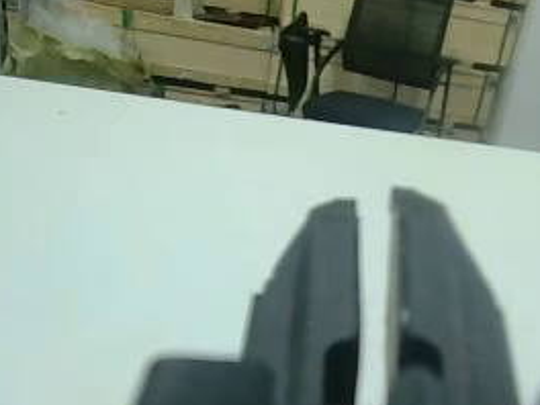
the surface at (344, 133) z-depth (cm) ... 67
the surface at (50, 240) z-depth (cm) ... 38
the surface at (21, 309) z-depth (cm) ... 31
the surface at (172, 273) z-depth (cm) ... 35
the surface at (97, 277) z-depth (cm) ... 34
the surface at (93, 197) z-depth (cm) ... 44
